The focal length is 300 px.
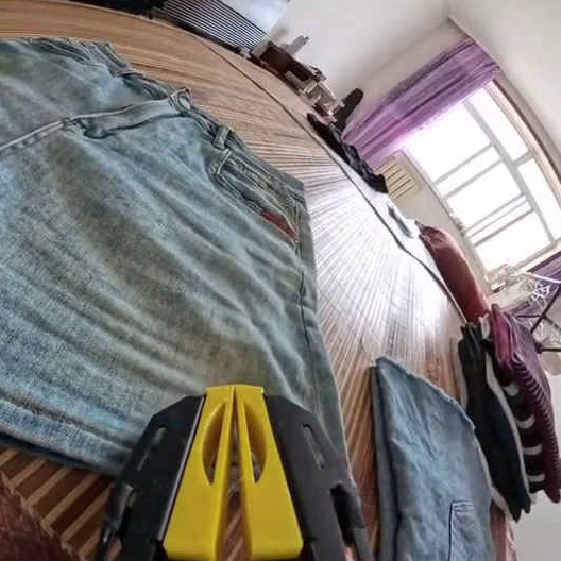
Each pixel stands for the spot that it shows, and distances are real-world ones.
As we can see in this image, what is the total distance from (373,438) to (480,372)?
793 millimetres

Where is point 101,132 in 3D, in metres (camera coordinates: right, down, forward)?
(-0.235, -0.223, 0.356)

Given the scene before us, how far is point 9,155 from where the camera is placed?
23.1 cm

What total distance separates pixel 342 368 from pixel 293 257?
0.646 ft

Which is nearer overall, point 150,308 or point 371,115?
point 150,308

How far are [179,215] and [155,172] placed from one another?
82 mm

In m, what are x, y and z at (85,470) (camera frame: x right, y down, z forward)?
(-0.137, 0.129, 0.152)

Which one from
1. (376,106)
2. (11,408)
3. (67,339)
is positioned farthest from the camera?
(376,106)

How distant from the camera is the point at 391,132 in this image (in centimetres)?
591.1

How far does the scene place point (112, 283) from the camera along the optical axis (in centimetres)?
25.0

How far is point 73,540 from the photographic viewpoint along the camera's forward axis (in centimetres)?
11.4

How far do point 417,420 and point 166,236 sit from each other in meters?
0.531

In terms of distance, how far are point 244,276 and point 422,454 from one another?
43.1 cm

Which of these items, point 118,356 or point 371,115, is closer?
point 118,356

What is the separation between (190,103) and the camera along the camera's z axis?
1.951ft

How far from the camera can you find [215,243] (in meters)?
0.385

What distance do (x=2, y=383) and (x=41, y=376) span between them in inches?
1.17

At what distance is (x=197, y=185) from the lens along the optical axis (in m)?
0.438

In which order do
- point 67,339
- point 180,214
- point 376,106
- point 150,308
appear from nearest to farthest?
point 67,339 → point 150,308 → point 180,214 → point 376,106

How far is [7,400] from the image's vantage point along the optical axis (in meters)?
0.130

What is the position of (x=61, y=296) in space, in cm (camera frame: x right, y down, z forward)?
(-17.8, 0.5, 20.5)

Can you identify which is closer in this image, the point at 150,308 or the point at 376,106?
the point at 150,308

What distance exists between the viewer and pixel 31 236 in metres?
0.211
